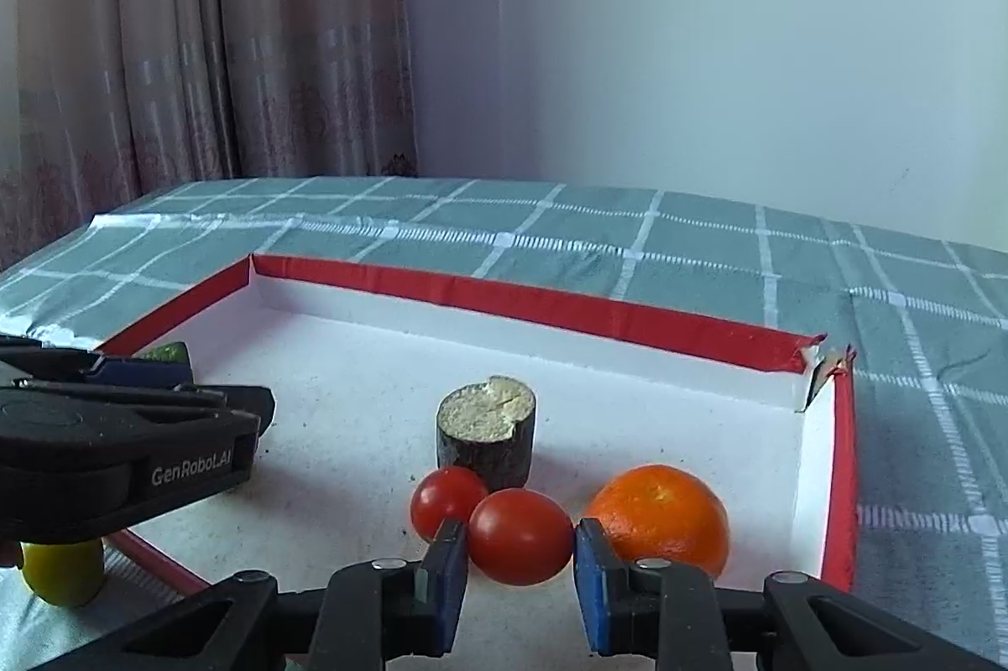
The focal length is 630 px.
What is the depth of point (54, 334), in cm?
34.7
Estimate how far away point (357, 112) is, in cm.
116.6
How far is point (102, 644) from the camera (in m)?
0.061
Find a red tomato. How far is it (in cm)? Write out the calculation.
Position in the image: (519, 535)
Endpoints: (520, 488), (520, 585)
Span in the image = 585 - 488 = 97 px
Actual span ≈ 2.2 cm
Distance = focal length · actual span / span in the image = 630 · 2.2 / 97 = 14.3 cm
